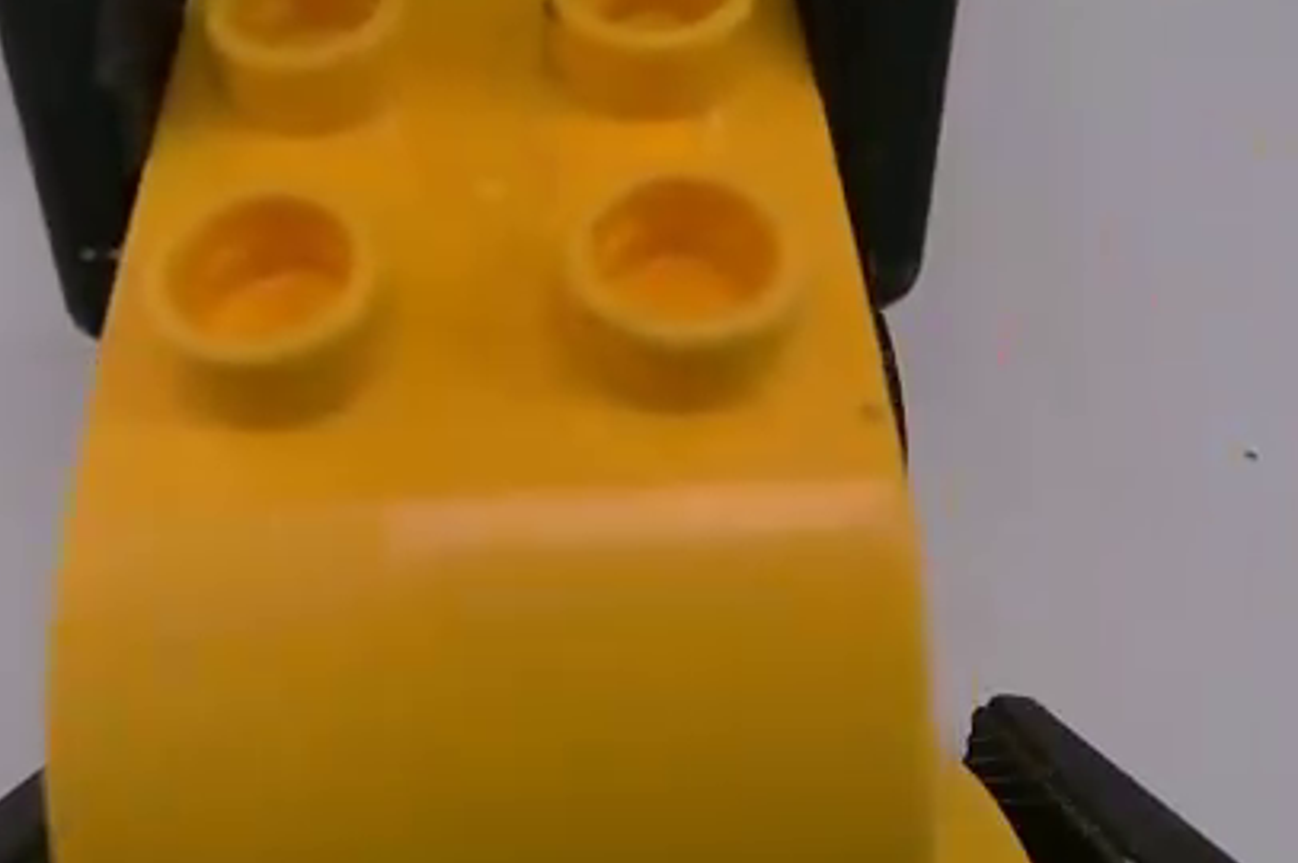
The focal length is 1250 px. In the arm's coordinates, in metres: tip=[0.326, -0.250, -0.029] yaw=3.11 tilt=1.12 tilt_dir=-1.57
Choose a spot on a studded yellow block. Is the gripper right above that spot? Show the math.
Studded yellow block: pixel (477, 474)
Spot straight below the gripper: (570, 778)
Error right in the image ≈ 0.001 m
Error up in the image ≈ -0.006 m (as if seen from straight overhead; perspective puts the point's pixel above the landing spot)
Image right, in the arm's axes = (cos(yaw), sin(yaw)) = (cos(3.11), sin(3.11)) = (-1.000, 0.032)
Image up, in the arm's axes = (-sin(yaw), cos(yaw)) = (-0.032, -1.000)
Move = error right · image right + error up · image up = 0.001 · (-1.000, 0.032) + (-0.006) · (-0.032, -1.000) = (-0.001, 0.006) m
Goal = tip + move = (0.326, -0.250) + (-0.001, 0.006) = (0.325, -0.244) m
Length of the move = √((-0.001)² + 0.006²) = 0.006 m
Lined up (within 0.02 m)? 0.006 < 0.02, so yes
